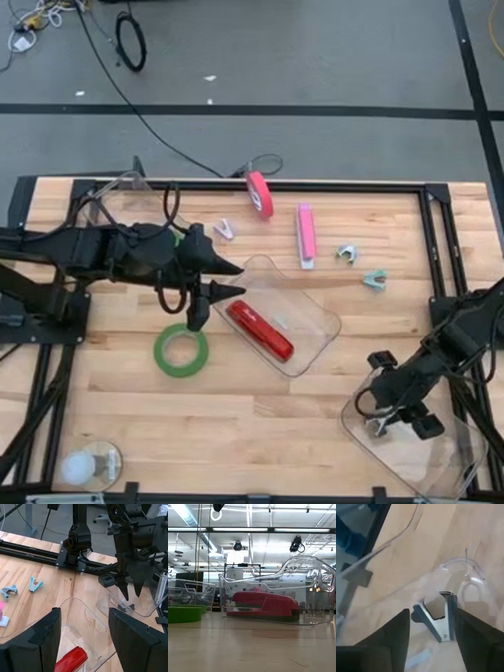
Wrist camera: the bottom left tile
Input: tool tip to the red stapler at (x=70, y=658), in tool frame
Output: Left: 0.013 m; down: 0.208 m; forward: 0.171 m.
